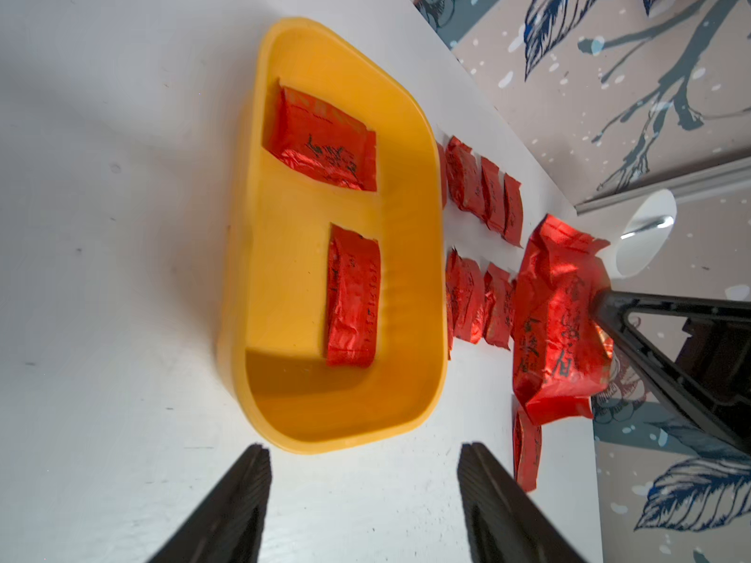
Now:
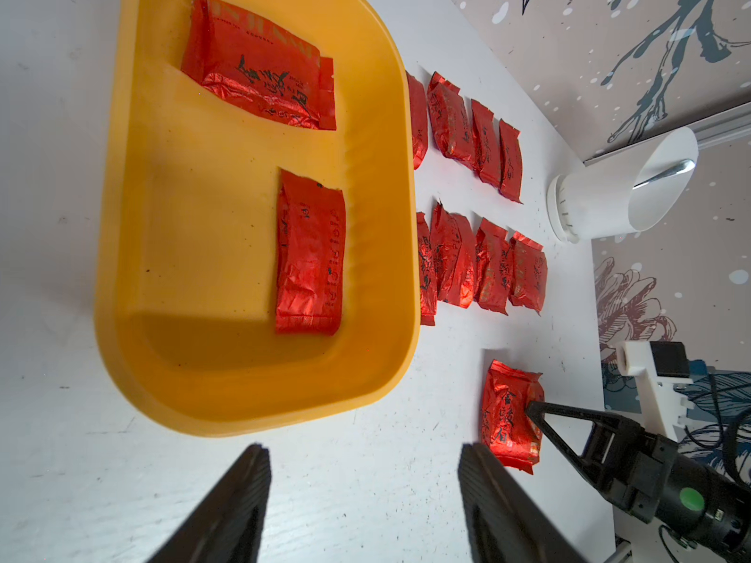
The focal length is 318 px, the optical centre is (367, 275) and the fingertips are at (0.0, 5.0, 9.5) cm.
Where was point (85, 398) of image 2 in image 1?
[183, 418]
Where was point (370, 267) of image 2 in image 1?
[400, 308]
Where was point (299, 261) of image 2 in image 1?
[346, 303]
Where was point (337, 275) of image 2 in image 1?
[374, 315]
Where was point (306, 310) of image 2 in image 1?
[350, 345]
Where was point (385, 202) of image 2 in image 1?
[415, 253]
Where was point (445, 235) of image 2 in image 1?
[459, 279]
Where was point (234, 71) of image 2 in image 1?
[304, 148]
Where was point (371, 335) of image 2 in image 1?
[401, 369]
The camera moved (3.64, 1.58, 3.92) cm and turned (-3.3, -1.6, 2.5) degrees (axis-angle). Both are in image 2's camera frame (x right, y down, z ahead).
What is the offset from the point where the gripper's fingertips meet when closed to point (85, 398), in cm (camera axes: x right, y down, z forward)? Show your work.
In image 1: (183, 418)
Lens distortion: small
With the camera's turn undone = (183, 418) rotated by (3.3, 1.6, -2.5) degrees = (205, 402)
Parallax in x = 205 - 85 = 120 px
Pixels from centre = 205 - 367 = -162 px
Depth = (focal length · move right - pixels from centre · move ahead) / parallax = (318 · 3.64 - (-162) · 3.92) / 120 = (1157.52 - (-635.04)) / 120 = 1792.56 / 120 = 14.9 cm
Right of the camera ≈ -13.2 cm
Down from the camera ≈ 5.5 cm
Offset = (right, down, depth) - fingertips = (-13.2, 5.5, 14.9) - (0.0, 5.0, 9.5) = (-13.2, 0.5, 5.4) cm
Between the fingers? no
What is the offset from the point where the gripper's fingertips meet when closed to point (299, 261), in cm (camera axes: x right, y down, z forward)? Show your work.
In image 1: (346, 303)
Lens distortion: small
With the camera's turn undone = (346, 303) rotated by (3.3, 1.6, -2.5) degrees = (356, 285)
Parallax in x = 356 - 299 = 57 px
Pixels from centre = 356 - 367 = -11 px
Depth = (focal length · move right - pixels from centre · move ahead) / parallax = (318 · 3.64 - (-11) · 3.92) / 57 = (1157.52 - (-43.12)) / 57 = 1200.64 / 57 = 21.1 cm
Right of the camera = (x - centre x) · depth / focal length = (299 - 367) · 21.1 / 318 = -4.5 cm
Down from the camera = (y - centre y) · depth / focal length = (261 - 275) · 21.1 / 318 = -0.9 cm
Offset = (right, down, depth) - fingertips = (-4.5, -0.9, 21.1) - (0.0, 5.0, 9.5) = (-4.5, -5.9, 11.6) cm
Between the fingers? no
